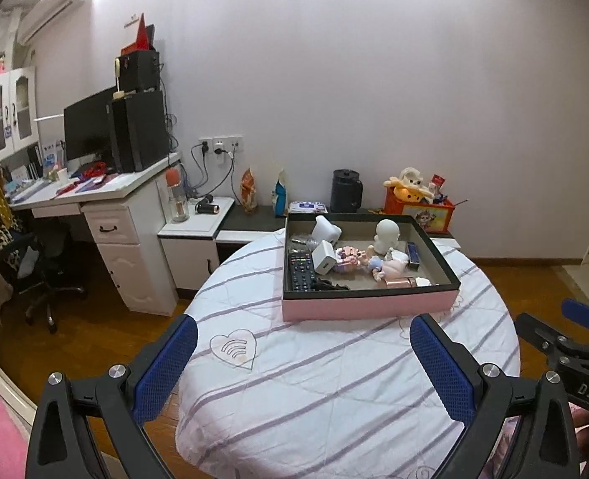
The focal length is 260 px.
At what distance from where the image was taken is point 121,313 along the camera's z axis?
1.210 m

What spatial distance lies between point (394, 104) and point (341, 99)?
10.60 inches

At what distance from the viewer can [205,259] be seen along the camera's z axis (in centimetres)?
117.7

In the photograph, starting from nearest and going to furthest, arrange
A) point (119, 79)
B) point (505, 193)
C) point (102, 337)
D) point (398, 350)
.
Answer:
1. point (398, 350)
2. point (119, 79)
3. point (102, 337)
4. point (505, 193)

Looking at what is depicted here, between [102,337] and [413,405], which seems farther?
[102,337]

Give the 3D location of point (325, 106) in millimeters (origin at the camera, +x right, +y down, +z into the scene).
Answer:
(149, -648, 1134)

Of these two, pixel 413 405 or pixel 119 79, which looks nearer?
pixel 413 405

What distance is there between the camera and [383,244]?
484mm

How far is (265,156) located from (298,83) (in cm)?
41.4

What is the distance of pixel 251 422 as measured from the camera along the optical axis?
23.2 centimetres

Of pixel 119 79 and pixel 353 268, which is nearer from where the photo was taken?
pixel 353 268

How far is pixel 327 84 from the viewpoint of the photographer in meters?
1.072

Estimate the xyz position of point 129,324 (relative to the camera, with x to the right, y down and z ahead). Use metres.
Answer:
(-0.911, 0.464, 1.151)

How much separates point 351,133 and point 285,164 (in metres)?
0.377

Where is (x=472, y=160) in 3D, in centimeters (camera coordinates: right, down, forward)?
(103.3, -46.4, 118.6)

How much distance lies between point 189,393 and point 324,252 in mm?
310

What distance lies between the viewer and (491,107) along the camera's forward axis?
1.000 m

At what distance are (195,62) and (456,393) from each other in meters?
1.461

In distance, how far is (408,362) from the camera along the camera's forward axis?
0.294 m

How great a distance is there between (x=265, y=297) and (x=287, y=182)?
1026 millimetres

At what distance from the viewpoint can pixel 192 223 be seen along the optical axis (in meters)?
1.165

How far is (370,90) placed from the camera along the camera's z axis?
1068 mm

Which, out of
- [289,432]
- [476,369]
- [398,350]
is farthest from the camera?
[398,350]
